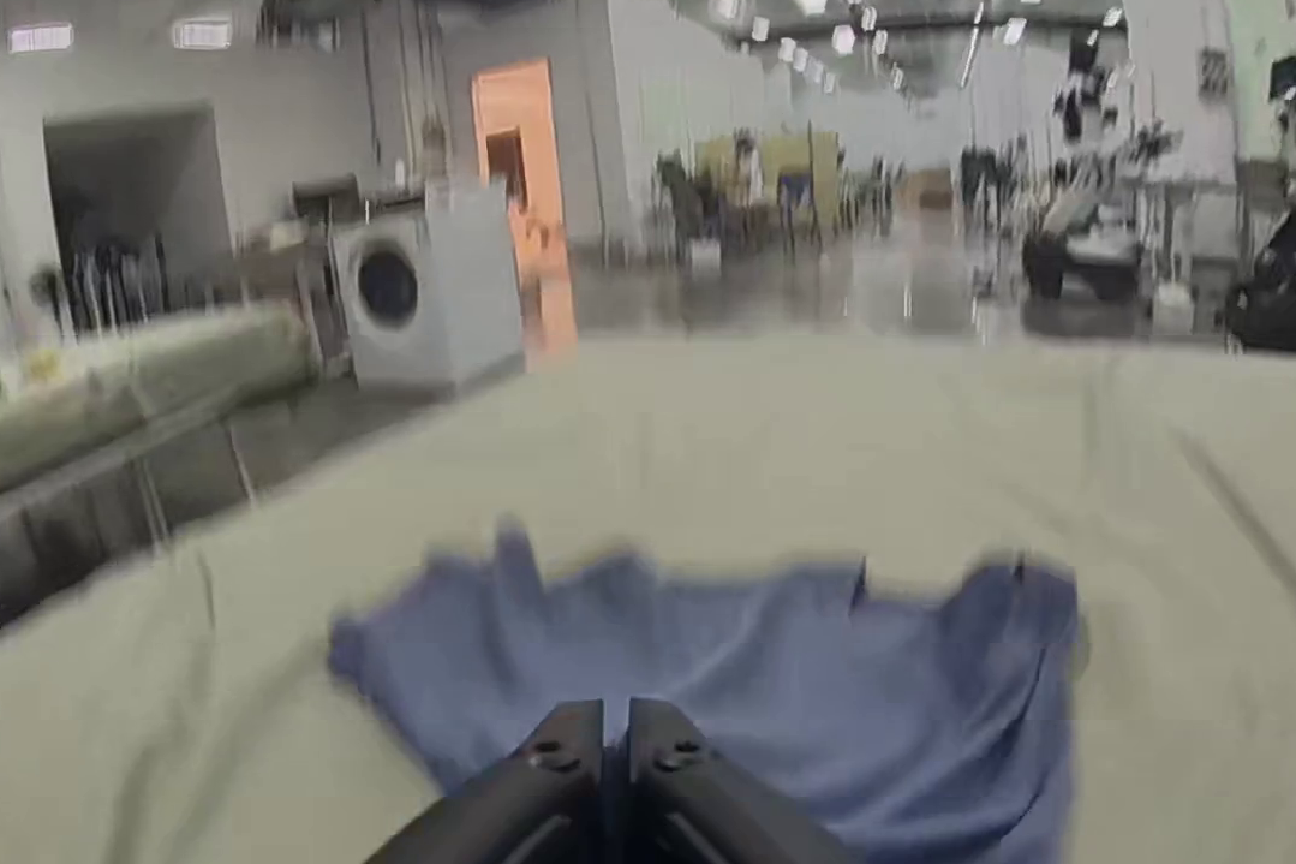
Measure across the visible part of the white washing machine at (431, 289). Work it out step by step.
Actual size ≈ 78.9 cm
Edges: (343, 304), (517, 276)
Size in the image = √((517 − 343)² + (304 − 276)²) = 176 px
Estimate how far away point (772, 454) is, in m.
0.644
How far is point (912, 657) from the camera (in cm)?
32.4
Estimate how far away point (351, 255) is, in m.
2.789
